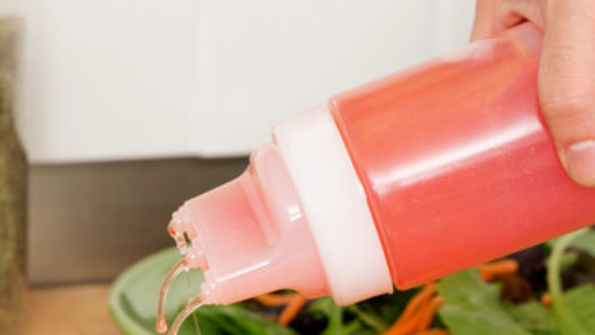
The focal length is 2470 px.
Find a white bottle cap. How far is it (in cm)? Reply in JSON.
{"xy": [333, 206], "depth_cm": 71.7}
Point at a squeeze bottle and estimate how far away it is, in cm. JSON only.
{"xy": [500, 156], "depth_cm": 73.5}
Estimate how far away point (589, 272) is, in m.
1.072
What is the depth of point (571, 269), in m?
1.073
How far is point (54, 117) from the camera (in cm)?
112.4
